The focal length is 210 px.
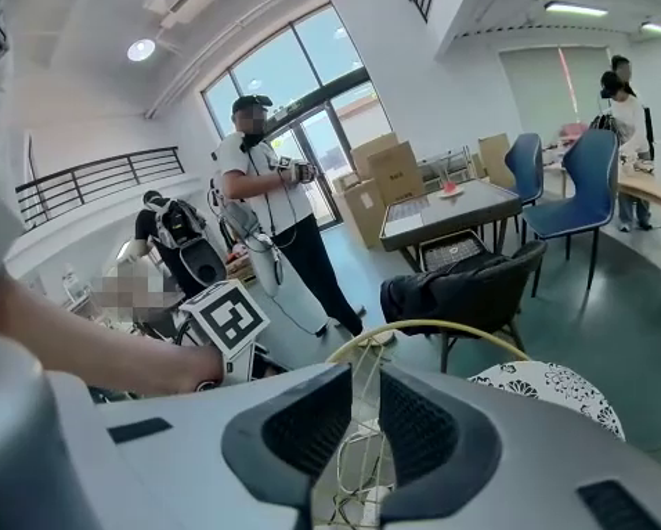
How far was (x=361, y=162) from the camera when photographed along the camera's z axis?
2.60m

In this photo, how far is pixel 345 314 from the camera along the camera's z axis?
1.25 m

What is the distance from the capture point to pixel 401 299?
0.50 m

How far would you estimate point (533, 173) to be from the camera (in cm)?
82.0

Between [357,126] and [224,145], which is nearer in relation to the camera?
[224,145]

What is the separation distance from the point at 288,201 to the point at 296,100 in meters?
3.60

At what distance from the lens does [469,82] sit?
220.6 cm

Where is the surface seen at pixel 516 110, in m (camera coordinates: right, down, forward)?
(2.894, -2.578, 2.072)

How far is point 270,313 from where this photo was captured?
235.1 centimetres

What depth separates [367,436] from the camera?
74.0 cm

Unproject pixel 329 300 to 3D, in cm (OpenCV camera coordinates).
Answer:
(-0.6, 20.9, 121.1)

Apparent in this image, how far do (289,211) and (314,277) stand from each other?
378 millimetres

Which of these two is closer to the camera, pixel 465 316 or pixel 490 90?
pixel 465 316

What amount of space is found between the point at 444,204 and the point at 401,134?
116.40 inches

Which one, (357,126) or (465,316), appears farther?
(357,126)

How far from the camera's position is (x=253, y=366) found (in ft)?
0.76

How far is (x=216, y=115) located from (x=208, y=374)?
5.28 meters
